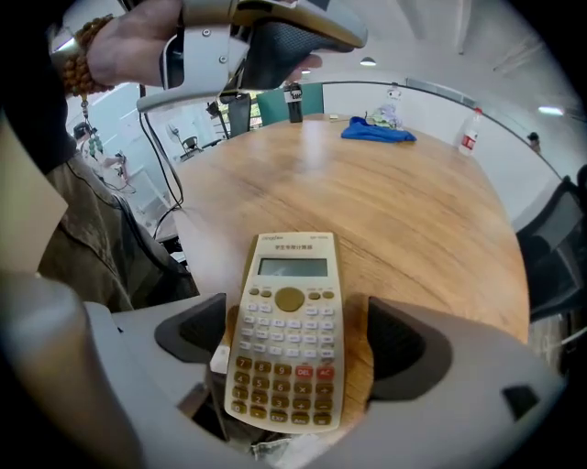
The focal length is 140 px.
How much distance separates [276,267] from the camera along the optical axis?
0.369 feet

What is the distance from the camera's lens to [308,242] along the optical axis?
0.417 ft

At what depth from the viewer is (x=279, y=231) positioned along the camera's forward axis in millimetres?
153

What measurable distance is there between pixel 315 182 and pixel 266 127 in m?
0.601

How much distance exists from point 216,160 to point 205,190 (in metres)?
0.182

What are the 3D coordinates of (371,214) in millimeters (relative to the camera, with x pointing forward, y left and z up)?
(152, -92, 19)

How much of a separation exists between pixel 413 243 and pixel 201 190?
1.164ft

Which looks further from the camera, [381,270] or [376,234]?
[376,234]

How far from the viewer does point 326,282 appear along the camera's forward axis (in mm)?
99

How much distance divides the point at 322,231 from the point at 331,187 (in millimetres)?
85

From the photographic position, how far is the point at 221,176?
275 millimetres

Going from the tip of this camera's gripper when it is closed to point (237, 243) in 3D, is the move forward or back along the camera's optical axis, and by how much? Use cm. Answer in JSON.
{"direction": "forward", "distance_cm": 4.4}

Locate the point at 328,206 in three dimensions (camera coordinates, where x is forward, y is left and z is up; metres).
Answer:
(0.169, -0.043, 0.031)

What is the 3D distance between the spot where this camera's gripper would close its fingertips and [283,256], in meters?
0.034

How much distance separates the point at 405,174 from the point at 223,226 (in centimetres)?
31.5

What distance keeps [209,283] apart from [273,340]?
0.291 ft

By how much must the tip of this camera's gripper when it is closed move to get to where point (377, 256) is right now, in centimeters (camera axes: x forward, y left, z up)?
(1.2, -8.5, 2.8)

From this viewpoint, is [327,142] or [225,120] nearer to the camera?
[327,142]

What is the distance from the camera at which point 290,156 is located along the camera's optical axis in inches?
11.35

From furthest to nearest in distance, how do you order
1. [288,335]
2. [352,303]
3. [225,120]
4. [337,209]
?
[225,120], [337,209], [352,303], [288,335]

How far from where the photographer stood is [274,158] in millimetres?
289

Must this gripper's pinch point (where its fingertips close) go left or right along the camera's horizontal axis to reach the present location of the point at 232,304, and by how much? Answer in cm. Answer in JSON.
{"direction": "left", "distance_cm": 4.7}

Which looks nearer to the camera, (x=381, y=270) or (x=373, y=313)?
(x=373, y=313)

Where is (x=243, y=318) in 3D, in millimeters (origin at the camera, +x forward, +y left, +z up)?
(85, 36, -62)

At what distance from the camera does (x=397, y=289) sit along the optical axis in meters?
0.097

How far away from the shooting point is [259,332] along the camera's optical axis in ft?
0.255

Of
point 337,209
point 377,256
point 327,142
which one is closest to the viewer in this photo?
point 377,256
